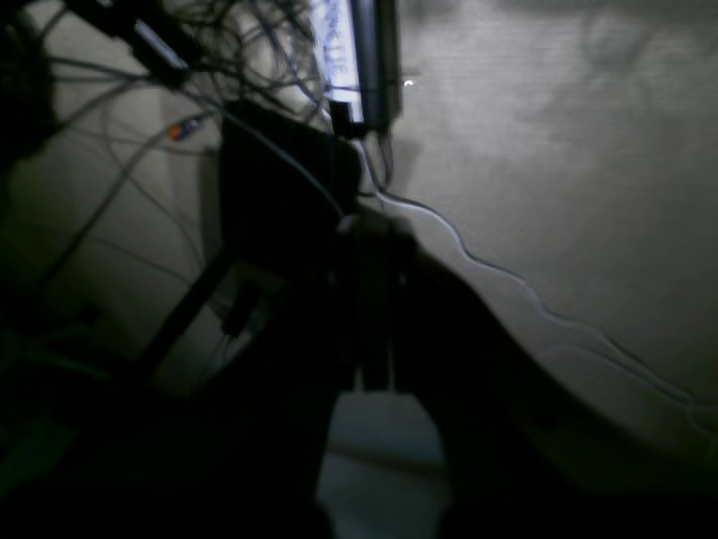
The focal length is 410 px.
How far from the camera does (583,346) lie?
82.2 cm

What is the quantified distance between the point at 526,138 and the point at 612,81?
0.13 meters

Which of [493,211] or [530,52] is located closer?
[530,52]

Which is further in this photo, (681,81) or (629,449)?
(681,81)

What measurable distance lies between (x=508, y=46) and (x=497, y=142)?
13.3 centimetres

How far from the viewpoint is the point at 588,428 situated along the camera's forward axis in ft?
0.18

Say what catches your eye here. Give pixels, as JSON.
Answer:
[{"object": "power strip", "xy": [343, 52]}]

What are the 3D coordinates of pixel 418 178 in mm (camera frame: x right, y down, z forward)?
(103, -156, 699)

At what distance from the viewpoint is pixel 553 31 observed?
0.51 metres

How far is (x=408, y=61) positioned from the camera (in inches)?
23.21

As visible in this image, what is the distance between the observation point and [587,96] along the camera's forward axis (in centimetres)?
54.5

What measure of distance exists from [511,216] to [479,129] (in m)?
0.16

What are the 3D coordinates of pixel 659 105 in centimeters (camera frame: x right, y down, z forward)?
(40.6, -22.1, 52.7)

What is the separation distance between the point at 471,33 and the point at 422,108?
0.12 meters

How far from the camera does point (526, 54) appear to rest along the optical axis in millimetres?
539

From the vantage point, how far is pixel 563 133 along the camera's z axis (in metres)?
0.58

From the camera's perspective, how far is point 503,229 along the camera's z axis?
0.71m

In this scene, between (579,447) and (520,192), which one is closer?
(579,447)
